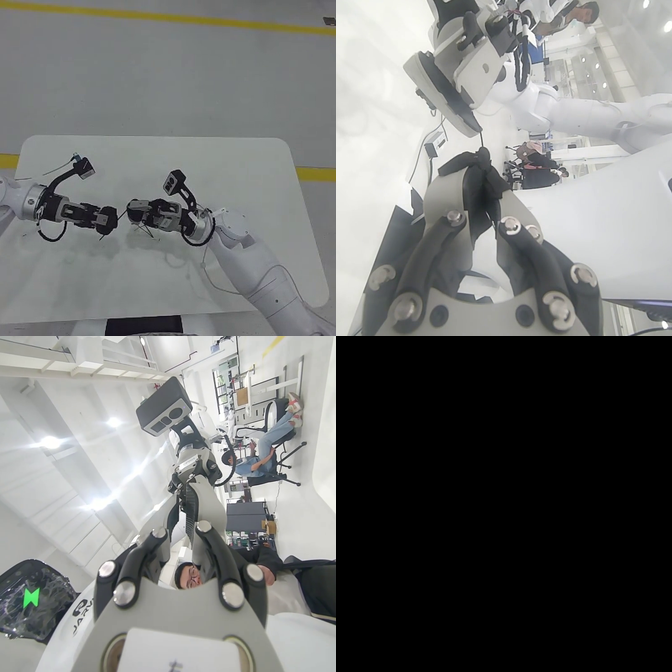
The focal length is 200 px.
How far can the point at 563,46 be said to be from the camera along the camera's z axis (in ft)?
18.410

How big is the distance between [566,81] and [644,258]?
588.9 cm

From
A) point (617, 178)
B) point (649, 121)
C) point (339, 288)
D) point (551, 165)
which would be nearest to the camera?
point (339, 288)

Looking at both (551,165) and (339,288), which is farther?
(551,165)

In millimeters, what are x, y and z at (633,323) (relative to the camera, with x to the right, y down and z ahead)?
(2201, 2697, 3584)

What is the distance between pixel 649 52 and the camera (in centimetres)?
478.5

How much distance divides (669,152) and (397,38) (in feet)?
1.876

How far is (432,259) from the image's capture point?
69mm

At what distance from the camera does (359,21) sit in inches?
13.21

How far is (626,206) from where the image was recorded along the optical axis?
33.3 centimetres

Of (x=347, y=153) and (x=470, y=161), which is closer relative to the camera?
(x=470, y=161)

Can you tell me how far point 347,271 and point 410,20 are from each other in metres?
0.555

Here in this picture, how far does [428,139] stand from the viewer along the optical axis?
1.632 metres

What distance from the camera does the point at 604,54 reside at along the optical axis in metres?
5.368

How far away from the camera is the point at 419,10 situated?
0.528 meters

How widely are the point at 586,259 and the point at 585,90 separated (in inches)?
225.54

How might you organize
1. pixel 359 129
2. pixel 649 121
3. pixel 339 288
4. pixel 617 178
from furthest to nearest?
pixel 649 121 > pixel 617 178 > pixel 359 129 > pixel 339 288

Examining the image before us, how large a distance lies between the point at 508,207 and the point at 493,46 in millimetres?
102

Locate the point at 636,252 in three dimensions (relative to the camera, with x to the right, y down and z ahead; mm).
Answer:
(187, 122, 301)

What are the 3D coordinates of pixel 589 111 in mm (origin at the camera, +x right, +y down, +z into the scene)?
(188, -125, 469)

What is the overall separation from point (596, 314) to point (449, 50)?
0.603 feet

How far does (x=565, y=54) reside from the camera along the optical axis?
5.668 meters

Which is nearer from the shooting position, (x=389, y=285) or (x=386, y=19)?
(x=389, y=285)
